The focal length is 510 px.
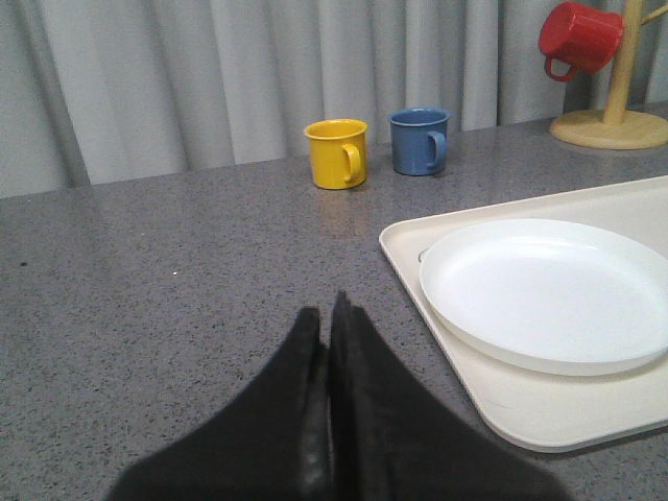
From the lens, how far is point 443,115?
646 mm

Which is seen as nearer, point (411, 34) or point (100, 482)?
point (100, 482)

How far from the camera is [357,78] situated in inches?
28.98

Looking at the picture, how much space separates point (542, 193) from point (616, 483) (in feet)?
1.20

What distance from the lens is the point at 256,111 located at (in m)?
0.72

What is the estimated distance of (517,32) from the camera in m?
0.76

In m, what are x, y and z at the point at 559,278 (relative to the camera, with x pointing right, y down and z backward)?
(0.181, 0.041, -0.414)

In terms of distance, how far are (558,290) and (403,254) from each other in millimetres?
135

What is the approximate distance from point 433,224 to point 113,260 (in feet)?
1.06

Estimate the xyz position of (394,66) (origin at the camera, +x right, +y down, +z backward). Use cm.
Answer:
(8.6, -23.6, -75.0)

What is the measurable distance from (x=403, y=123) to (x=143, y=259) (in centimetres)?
33.7

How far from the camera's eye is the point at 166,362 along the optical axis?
368mm

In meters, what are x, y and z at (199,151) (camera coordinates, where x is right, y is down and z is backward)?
(-0.196, -0.110, -0.745)

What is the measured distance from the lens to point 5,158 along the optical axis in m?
0.68

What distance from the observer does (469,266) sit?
0.44 m

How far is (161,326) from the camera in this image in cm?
40.7

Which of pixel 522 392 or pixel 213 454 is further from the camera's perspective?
pixel 522 392

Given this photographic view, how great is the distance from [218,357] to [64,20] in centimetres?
49.3

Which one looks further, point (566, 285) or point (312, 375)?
point (566, 285)

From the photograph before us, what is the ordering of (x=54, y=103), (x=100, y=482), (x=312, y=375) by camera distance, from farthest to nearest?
(x=54, y=103) → (x=100, y=482) → (x=312, y=375)

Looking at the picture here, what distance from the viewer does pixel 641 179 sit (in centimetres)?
57.9

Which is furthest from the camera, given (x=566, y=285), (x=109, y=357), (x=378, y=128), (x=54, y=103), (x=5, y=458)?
(x=378, y=128)

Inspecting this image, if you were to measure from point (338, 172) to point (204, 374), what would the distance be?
0.33m
